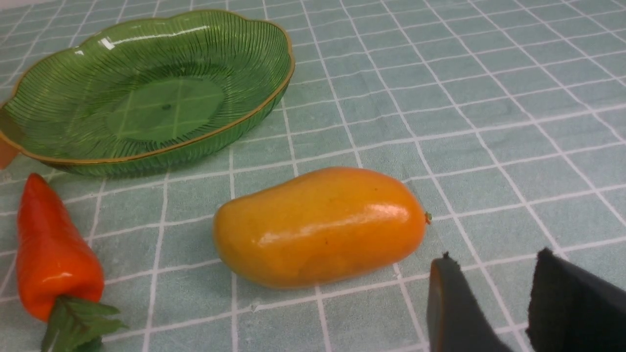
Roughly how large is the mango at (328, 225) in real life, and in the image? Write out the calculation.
Actual span ≈ 11.2 cm
Edge pixels: (221, 259), (416, 198)
Span in pixels = √((416 - 221)² + (259 - 198)²) = 204 px
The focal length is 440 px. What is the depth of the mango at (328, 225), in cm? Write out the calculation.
Distance = focal length · actual span / span in pixels = 440 · 11.2 / 204 = 24.2 cm
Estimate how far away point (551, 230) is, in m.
0.268
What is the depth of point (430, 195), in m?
0.300
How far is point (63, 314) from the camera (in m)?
0.221
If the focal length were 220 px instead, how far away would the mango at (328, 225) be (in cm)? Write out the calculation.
Distance = focal length · actual span / span in pixels = 220 · 11.2 / 204 = 12.1 cm
